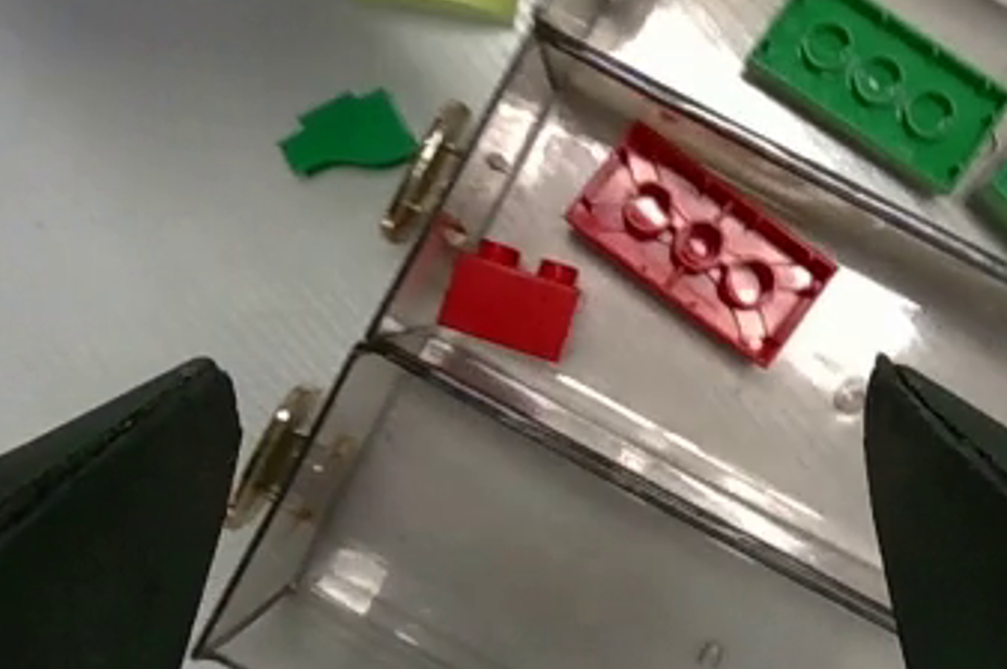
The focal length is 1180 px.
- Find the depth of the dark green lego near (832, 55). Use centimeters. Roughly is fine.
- 31 cm
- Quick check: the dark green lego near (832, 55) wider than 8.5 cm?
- no
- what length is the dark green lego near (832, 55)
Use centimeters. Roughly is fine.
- 6 cm
